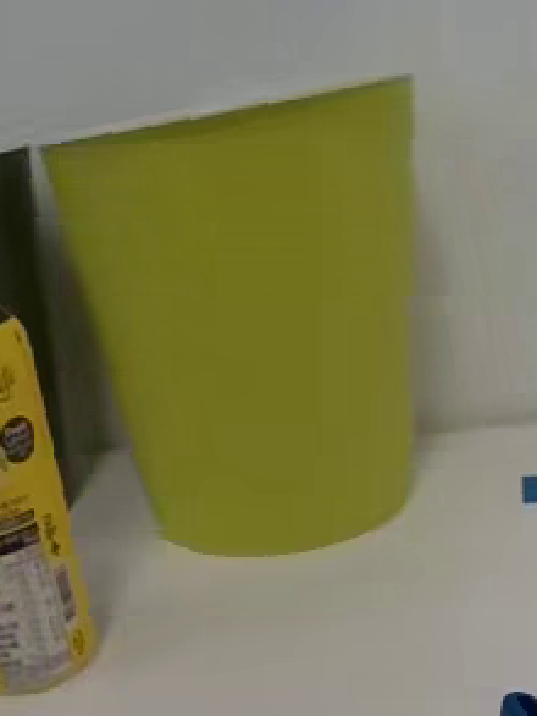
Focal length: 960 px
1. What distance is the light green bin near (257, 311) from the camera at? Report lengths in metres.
I'd say 0.467 m.
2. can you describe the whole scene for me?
a yellow-green bin with a slanted rim stands on a white surface against a pale wall. to its left there's part of a yellow package with printed labels, with something dark behind it. small bits of blue show at the right edge.
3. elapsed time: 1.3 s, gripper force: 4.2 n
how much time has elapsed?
1.3 s have elapsed.
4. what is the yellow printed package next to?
the yellow-green bin
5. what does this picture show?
it shows a yellow-green bin on a white surface, with a yellow printed package partly in view beside it.
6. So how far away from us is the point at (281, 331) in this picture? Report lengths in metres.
It's 0.473 m away.
